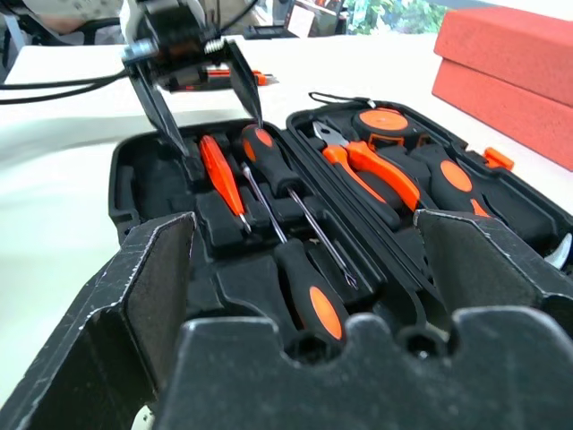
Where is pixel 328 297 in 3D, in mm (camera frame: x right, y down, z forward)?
(24, 45, 187)

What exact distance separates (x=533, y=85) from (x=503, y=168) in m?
0.16

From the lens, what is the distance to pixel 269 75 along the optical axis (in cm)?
54.4

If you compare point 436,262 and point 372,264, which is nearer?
point 436,262

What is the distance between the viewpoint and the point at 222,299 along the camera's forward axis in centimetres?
18.8

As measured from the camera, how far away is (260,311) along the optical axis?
184 mm

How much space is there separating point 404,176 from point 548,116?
0.735ft

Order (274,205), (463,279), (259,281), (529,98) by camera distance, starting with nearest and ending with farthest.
1. (463,279)
2. (259,281)
3. (274,205)
4. (529,98)

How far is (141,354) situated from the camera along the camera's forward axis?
0.06 meters

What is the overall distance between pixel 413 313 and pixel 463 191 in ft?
0.40

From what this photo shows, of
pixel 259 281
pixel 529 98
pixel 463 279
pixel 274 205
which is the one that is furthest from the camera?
pixel 529 98

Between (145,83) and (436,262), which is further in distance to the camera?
(145,83)

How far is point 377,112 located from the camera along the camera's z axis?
35.1 centimetres

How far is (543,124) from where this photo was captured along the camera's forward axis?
0.37m

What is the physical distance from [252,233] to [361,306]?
8.1 cm

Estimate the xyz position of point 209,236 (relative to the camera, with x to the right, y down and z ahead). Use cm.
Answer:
(-4.6, 1.5, 22.2)

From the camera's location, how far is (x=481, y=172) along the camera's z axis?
288 millimetres

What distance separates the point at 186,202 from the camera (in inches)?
10.13

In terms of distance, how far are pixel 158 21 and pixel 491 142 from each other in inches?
15.14

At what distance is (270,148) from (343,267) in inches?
4.73

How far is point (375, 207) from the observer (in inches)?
9.69

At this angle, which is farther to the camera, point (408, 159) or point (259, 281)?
point (408, 159)

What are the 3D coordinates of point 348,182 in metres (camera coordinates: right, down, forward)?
(0.050, -0.023, 0.266)
